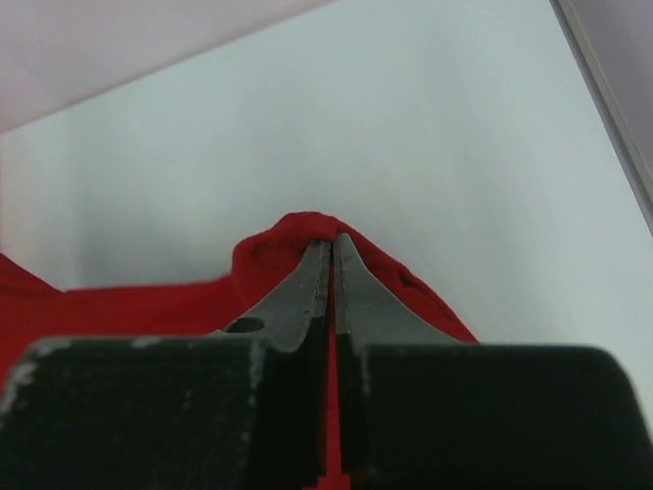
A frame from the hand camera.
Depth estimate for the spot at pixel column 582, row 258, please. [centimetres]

49.4

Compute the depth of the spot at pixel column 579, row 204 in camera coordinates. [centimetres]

51.6

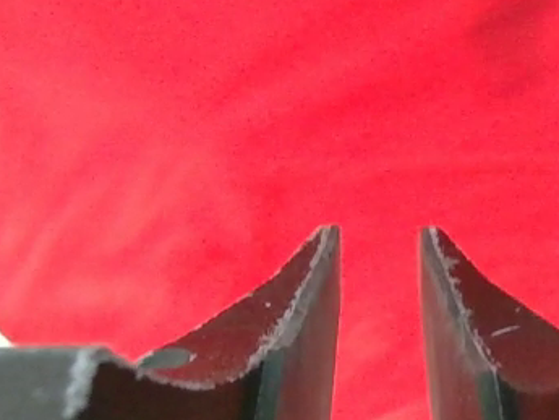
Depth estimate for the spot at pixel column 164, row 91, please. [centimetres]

29.2

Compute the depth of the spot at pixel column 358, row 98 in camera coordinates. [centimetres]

24.7

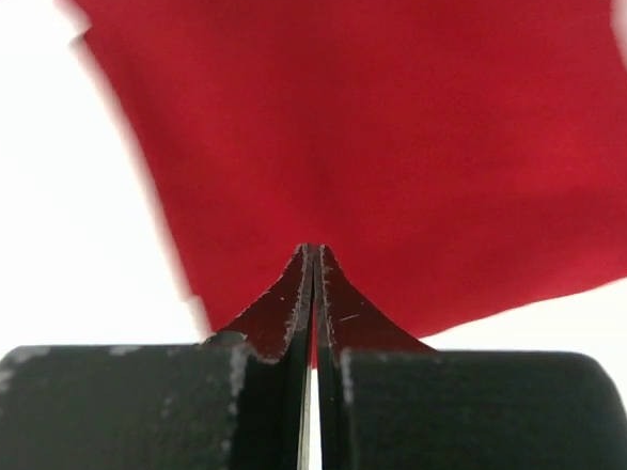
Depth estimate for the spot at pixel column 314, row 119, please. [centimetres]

26.0

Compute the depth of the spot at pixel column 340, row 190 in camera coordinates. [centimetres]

26.2

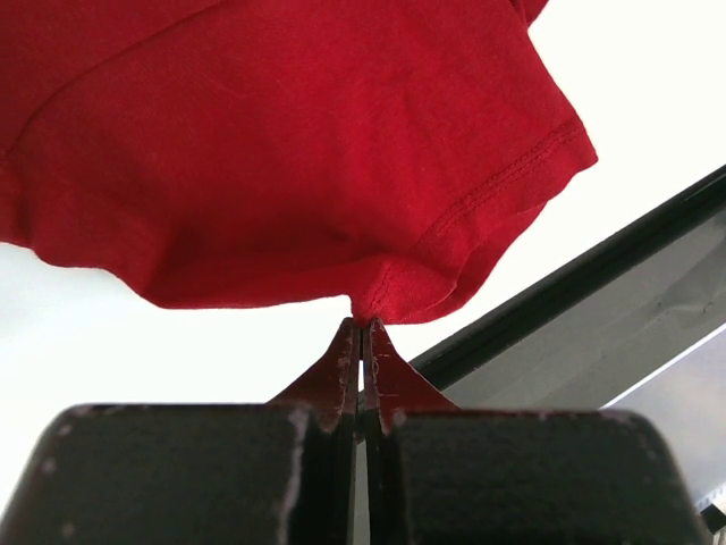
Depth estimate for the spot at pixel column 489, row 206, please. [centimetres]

19.7

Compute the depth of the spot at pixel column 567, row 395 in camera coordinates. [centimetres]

31.2

